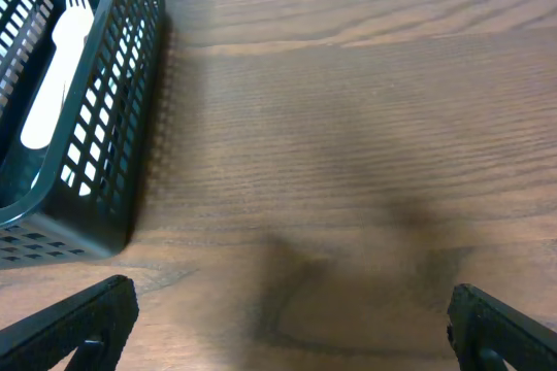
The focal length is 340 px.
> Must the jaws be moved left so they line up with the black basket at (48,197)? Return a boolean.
true
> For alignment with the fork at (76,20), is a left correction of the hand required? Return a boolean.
true
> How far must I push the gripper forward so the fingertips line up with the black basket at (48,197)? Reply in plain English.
5.0 cm forward.
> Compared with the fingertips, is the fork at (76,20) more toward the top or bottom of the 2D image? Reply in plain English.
The fork at (76,20) is nearer the top of the 2D image than the fingertips.
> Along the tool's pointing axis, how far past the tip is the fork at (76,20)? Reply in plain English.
Roughly 27.4 cm ahead of the tips.
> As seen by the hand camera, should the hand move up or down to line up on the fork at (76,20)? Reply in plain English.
Needs to go up.
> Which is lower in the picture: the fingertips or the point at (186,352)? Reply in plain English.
The point at (186,352) is lower in the picture.
